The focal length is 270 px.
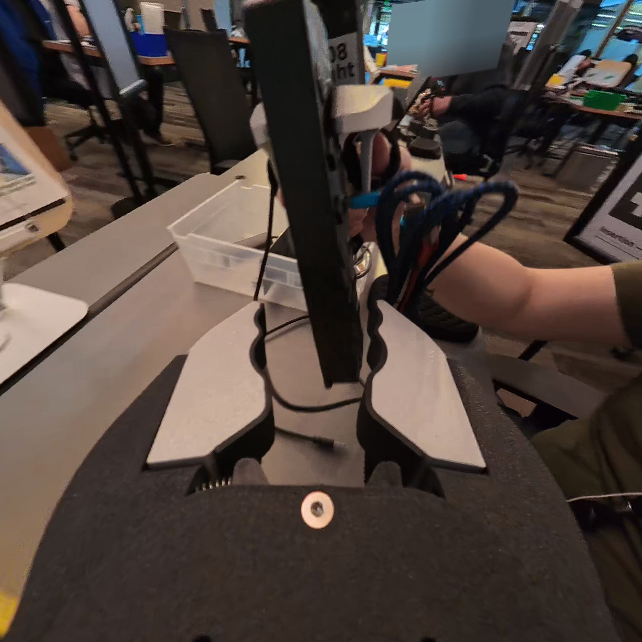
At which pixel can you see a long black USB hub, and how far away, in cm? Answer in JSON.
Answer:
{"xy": [312, 208], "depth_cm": 11.5}

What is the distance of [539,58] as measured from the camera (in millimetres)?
1265

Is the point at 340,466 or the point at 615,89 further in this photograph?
the point at 615,89

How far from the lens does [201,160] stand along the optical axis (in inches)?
109.58

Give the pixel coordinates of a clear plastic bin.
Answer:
[222, 250]

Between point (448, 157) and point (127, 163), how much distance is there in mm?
2022

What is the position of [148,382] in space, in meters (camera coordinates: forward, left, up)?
(0.333, 0.214, -0.076)

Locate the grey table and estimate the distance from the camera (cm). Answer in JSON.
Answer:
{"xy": [121, 330], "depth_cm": 38.2}

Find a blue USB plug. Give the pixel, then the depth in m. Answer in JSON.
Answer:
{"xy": [363, 201], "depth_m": 0.141}

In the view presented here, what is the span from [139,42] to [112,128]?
2.088 feet

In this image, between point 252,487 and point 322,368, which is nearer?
point 252,487

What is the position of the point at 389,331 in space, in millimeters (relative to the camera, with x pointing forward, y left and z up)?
(105, -27, -4)

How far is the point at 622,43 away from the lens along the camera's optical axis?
12.102 feet

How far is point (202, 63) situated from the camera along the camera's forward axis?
43.24 inches

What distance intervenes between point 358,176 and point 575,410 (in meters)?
0.607

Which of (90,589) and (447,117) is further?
(447,117)

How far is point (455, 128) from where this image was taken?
162.5cm

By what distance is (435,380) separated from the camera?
8.3 centimetres

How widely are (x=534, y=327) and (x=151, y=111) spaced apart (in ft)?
11.076

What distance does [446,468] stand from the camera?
60 mm

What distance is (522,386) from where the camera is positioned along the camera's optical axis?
517 millimetres
